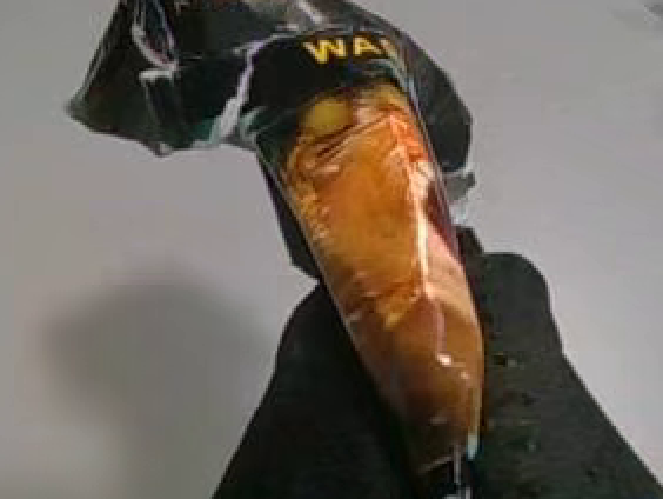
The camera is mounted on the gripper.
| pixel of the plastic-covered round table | no plastic-covered round table in this image |
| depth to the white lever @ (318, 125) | no white lever visible |
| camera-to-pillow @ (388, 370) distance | not visible |
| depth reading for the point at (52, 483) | 19.5 centimeters |
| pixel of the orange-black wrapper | (316, 132) |
